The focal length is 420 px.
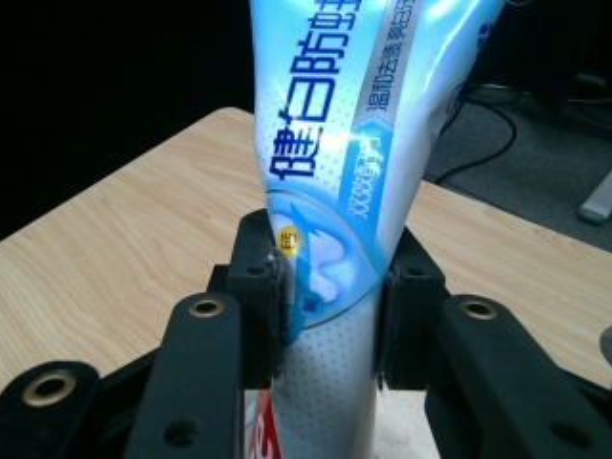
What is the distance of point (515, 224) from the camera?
395 millimetres

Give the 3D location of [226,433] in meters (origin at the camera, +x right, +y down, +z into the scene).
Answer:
(-0.009, 0.023, 0.046)

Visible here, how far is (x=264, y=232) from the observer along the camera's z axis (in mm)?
92

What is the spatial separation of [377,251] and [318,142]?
0.023 m

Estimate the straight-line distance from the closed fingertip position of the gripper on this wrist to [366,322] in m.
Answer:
0.035

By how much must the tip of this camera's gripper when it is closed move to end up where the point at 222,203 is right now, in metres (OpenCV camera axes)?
(-0.095, -0.035, 0.343)

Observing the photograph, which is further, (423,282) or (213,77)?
(213,77)

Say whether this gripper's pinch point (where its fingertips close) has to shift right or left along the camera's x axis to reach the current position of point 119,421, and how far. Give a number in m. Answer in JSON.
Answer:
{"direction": "left", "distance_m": 0.031}

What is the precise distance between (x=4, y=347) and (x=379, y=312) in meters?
0.400

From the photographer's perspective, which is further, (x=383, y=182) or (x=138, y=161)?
(x=138, y=161)

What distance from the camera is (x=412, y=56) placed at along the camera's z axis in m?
0.074

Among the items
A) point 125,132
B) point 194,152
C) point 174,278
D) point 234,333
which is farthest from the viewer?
point 125,132

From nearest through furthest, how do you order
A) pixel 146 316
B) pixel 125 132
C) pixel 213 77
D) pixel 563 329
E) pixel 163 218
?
pixel 563 329 < pixel 146 316 < pixel 163 218 < pixel 125 132 < pixel 213 77

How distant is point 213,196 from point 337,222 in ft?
1.332

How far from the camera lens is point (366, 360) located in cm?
8.2

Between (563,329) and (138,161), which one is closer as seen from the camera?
(563,329)

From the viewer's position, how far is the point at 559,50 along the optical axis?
1.292 metres

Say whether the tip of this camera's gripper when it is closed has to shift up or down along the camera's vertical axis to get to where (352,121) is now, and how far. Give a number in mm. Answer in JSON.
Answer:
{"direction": "up", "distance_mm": 26}

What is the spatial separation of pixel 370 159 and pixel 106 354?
1.108 feet

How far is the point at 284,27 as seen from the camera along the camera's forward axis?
0.254ft

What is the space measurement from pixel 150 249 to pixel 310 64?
0.380 meters

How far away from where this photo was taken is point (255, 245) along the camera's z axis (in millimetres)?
86

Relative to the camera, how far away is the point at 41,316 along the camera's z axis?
37.2 centimetres

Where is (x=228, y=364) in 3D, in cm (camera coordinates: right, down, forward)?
(-1.1, 1.9, 5.8)

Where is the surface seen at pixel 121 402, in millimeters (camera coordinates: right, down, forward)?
(-29, 27, 64)

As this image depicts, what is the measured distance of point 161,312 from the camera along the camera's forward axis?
0.361m
